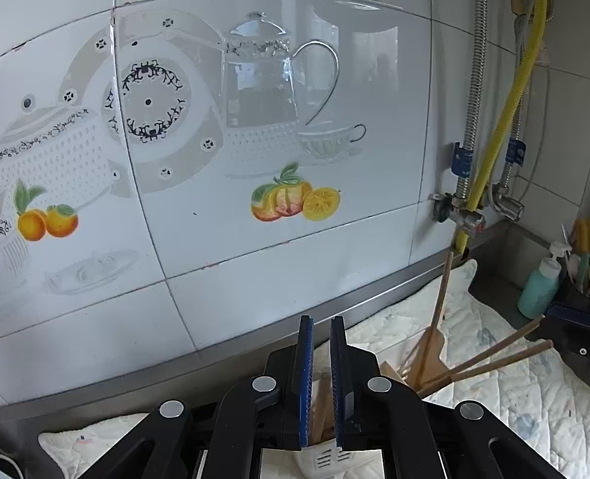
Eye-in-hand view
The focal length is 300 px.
The estimated depth of the point at (124, 406) from the camera is 28cm.
In terms of distance to the camera, between the point at (182, 232) and the point at (494, 409) the larger belongs to the point at (494, 409).
Seen from the camera, the point at (219, 34) lies at a depth of 19cm.
